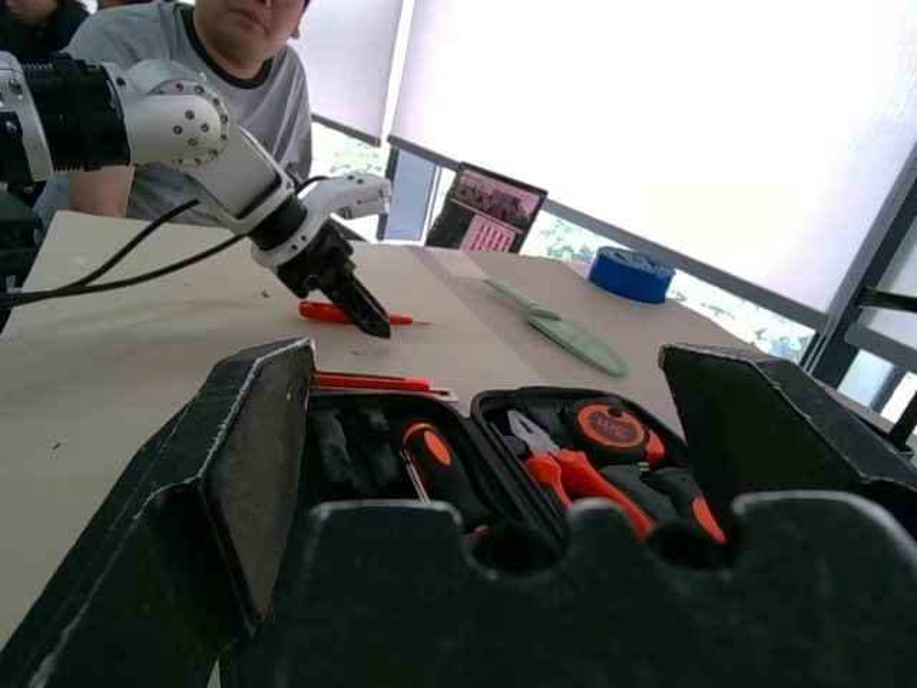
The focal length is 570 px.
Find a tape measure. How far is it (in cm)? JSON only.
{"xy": [625, 273], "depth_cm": 78.3}
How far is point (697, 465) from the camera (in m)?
0.09
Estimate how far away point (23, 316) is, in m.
0.38
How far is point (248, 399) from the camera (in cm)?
6.9
